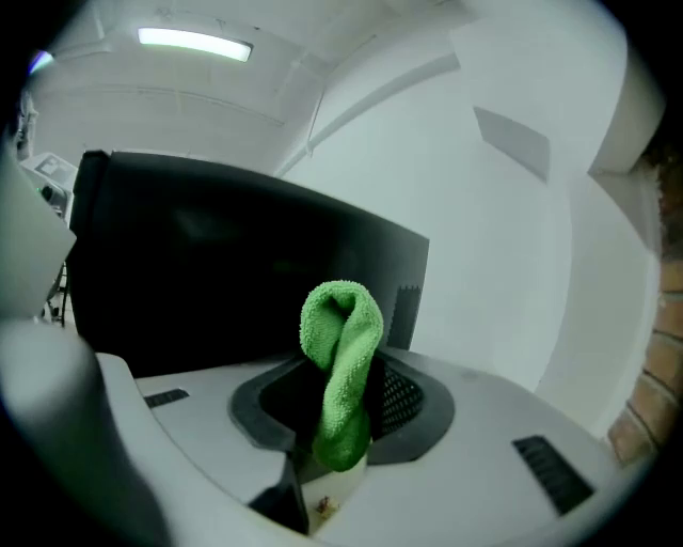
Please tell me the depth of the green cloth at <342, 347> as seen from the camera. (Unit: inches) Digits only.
3.3
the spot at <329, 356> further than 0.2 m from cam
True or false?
False.
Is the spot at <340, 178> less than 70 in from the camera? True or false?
True.
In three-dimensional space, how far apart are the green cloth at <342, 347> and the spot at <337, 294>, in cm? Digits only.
2.9
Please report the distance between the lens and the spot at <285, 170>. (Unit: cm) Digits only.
173.3
